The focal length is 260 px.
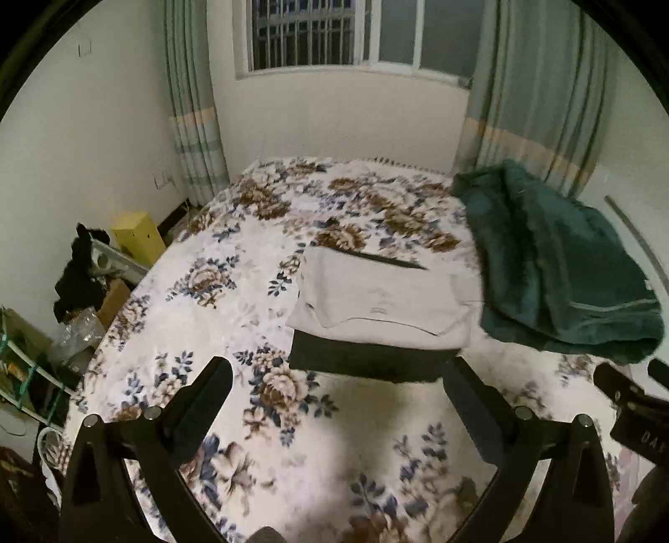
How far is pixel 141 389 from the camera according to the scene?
439 millimetres

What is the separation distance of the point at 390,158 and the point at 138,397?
159.8 cm

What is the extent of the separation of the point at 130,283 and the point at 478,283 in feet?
5.578

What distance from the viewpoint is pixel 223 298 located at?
62.8cm

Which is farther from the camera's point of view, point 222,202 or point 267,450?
point 222,202

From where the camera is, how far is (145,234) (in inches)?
47.04

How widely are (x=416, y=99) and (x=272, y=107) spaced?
0.874 metres

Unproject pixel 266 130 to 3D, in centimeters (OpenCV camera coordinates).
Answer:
(-48.4, -103.0, 141.6)

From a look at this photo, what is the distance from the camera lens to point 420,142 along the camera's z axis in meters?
1.234

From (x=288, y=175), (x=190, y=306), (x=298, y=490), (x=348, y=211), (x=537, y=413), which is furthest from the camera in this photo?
(x=288, y=175)

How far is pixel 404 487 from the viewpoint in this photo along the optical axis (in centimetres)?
33.9

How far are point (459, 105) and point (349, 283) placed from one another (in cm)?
129.0

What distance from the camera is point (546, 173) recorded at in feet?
3.343

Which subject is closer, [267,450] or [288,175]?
[267,450]

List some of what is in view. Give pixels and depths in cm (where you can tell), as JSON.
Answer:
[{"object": "barred window", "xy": [301, 33]}, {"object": "neatly folded pale beige garment", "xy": [376, 296], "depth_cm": 41.7}, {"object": "floral fleece bedspread", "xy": [234, 291], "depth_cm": 64.4}, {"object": "folded dark garment", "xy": [363, 362], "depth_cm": 40.8}]

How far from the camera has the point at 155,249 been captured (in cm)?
129.9

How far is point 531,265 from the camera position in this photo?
49.5cm

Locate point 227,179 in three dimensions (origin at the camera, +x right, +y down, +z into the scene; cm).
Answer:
(-87.7, -83.7, 173.2)
